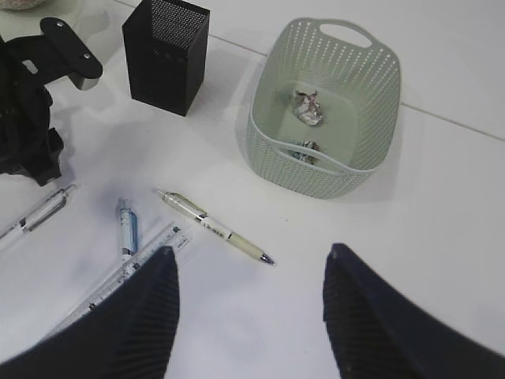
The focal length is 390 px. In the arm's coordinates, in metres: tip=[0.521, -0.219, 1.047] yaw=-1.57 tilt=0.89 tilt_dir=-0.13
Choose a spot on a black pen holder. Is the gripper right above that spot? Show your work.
Black pen holder: pixel (166, 31)
Where the gripper would land: (198, 328)
Gap right in the picture ≈ -0.055 m
Gap up in the picture ≈ 0.331 m
Picture right, in the arm's axes = (cos(yaw), sin(yaw)) = (cos(-1.57), sin(-1.57)) = (0.001, -1.000)
Picture up, in the arm's axes = (-sin(yaw), cos(yaw)) = (1.000, 0.001)
Move = gap right × picture right + gap up × picture up = -0.055 × (0.001, -1.000) + 0.331 × (1.000, 0.001) = (0.331, 0.055) m
Target = tip + move = (0.521, -0.219) + (0.331, 0.055) = (0.852, -0.164) m
Distance to move = √(0.331² + 0.055²) = 0.336 m
Lined up (within 0.02 m)? 0.336 ≥ 0.02, so no
